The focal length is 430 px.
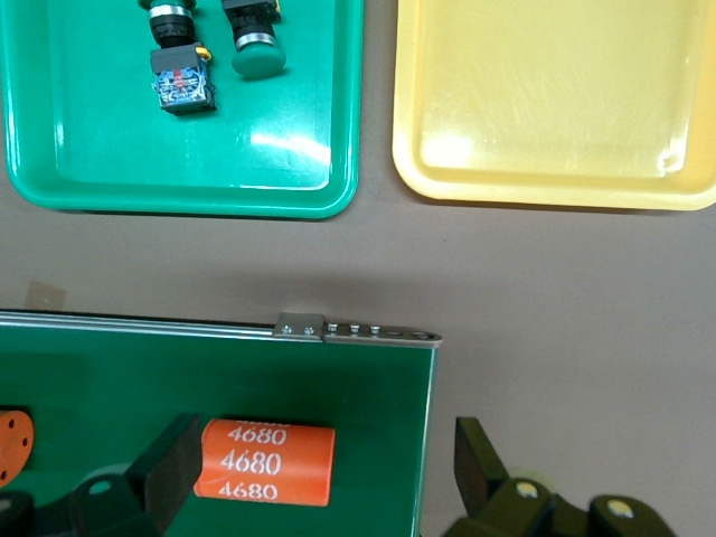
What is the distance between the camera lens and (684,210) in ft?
1.08

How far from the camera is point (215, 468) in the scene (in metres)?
0.26

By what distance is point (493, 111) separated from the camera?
338 millimetres

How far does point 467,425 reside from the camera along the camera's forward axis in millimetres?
138

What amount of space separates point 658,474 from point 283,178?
41.7 centimetres

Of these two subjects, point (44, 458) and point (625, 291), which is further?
point (625, 291)

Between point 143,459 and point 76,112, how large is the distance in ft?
1.03

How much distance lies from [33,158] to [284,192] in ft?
0.61

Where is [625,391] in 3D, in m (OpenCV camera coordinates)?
(0.230, 0.105, 0.372)

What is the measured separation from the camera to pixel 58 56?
1.059ft

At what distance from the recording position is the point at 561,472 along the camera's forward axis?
38.1cm

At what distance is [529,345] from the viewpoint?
1.195ft

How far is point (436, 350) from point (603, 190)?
17.8cm

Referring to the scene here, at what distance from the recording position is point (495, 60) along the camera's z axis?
0.33m

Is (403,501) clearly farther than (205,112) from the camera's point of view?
No

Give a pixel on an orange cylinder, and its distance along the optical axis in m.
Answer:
(265, 461), 0.266 m

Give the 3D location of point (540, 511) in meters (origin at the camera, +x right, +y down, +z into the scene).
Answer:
(0.041, 0.055, 0.097)

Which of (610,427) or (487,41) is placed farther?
(610,427)
